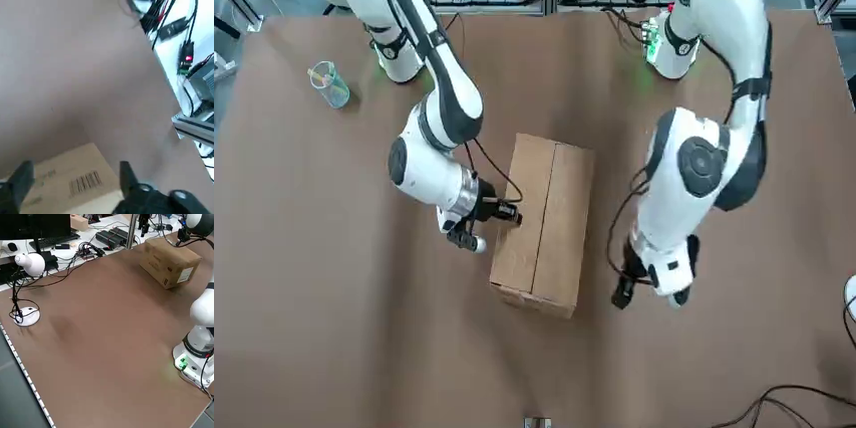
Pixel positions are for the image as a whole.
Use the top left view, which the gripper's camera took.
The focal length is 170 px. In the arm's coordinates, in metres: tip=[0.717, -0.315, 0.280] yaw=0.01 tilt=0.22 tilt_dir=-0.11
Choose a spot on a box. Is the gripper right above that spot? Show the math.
Box: at (81, 182)
Going straight down, the gripper lands at: (60, 113)
Error right in the image ≈ 0.025 m
Error up in the image ≈ -0.099 m
Image right, in the arm's axes = (cos(yaw), sin(yaw)) = (cos(0.01), sin(0.01)) = (1.000, 0.010)
Image up, in the arm's axes = (-sin(yaw), cos(yaw)) = (-0.010, 1.000)
Move = error right × image right + error up × image up = 0.025 × (1.000, 0.010) + (-0.099) × (-0.010, 1.000) = (0.026, -0.099) m
Target = tip + move = (0.717, -0.315) + (0.026, -0.099) = (0.743, -0.414) m
Distance to move = √(0.026² + (-0.099)²) = 0.102 m
Lined up (within 0.02 m)? 0.102 ≥ 0.02, so no
